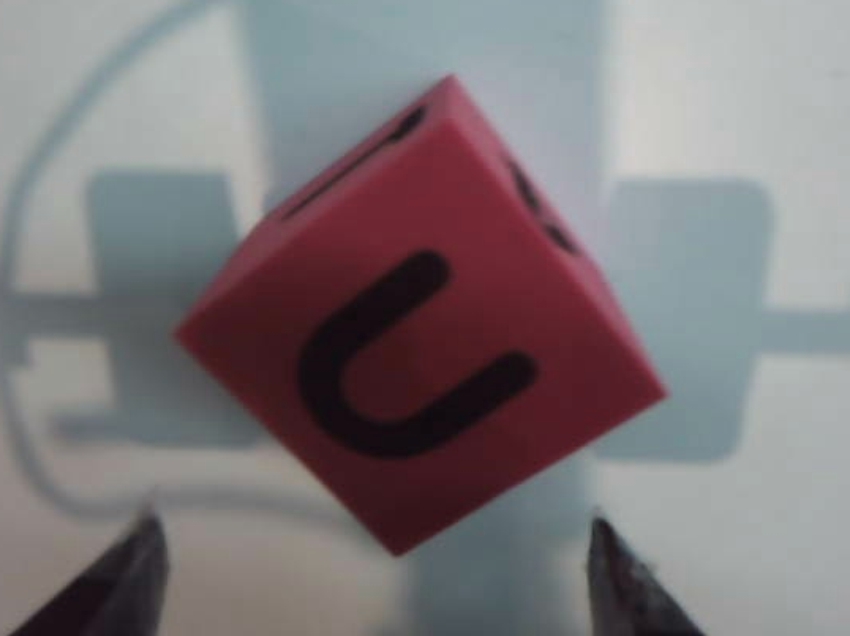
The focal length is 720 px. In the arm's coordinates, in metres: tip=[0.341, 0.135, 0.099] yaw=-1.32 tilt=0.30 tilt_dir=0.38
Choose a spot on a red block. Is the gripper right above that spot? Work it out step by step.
Red block: at (413, 321)
Where the gripper would land: (388, 475)
Error right in the image: about 0.003 m
Error up in the image: about 0.025 m
Image right, in the arm's axes = (cos(yaw), sin(yaw)) = (cos(-1.32), sin(-1.32)) = (0.248, -0.969)
Image up, in the arm's axes = (-sin(yaw), cos(yaw)) = (0.969, 0.248)
Move = error right * image right + error up * image up = 0.003 * (0.248, -0.969) + 0.025 * (0.969, 0.248) = (0.025, 0.003) m
Goal = tip + move = (0.341, 0.135) + (0.025, 0.003) = (0.366, 0.138) m
Distance to move = sqrt(0.025^2 + 0.003^2) = 0.025 m
Lined up (within 0.02 m)? 0.025 >= 0.02, so no
